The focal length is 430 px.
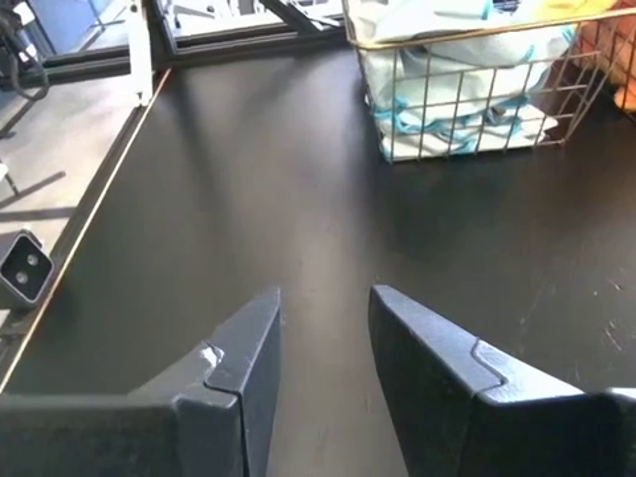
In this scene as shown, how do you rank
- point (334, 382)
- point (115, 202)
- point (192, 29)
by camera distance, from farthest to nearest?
1. point (192, 29)
2. point (115, 202)
3. point (334, 382)

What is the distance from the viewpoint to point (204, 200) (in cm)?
40.4

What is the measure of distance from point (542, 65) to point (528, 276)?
165 millimetres

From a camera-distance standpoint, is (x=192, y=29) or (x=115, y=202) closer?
(x=115, y=202)

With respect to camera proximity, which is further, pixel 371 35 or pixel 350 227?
pixel 350 227

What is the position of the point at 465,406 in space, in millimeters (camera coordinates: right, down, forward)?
(21, 24, 64)

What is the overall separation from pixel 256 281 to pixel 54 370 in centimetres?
15.4

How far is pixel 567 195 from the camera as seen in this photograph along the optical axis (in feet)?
1.157

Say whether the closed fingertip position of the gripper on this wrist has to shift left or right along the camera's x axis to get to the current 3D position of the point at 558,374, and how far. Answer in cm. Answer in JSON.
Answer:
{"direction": "right", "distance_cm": 13.3}

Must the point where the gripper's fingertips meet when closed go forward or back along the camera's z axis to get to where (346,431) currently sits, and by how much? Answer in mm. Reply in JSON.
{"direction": "forward", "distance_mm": 135}

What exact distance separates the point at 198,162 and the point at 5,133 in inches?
105.70

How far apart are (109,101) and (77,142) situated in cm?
46.1

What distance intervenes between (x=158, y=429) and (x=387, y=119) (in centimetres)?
36.2

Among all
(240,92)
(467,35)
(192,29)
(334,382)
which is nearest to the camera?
(334,382)

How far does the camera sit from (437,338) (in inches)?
3.06

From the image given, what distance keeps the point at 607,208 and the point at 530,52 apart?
0.431 feet

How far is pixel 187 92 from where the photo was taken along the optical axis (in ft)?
1.886

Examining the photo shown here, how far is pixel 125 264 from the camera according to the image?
14.06 inches

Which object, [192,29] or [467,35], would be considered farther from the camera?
[192,29]

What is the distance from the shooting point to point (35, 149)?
2.291 meters

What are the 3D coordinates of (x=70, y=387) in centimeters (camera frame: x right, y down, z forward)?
(-16.7, 10.1, 28.2)

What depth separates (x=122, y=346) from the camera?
30.0 cm

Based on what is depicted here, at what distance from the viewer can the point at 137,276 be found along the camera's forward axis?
34.6 centimetres

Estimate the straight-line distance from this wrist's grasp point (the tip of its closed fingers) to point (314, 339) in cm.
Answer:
18.4

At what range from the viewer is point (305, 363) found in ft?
0.904

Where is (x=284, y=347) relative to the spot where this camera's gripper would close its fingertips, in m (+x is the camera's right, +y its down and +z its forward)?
(-0.027, 0.054, 0.176)

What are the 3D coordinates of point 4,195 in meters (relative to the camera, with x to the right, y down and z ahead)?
(-1.516, -0.208, 1.992)
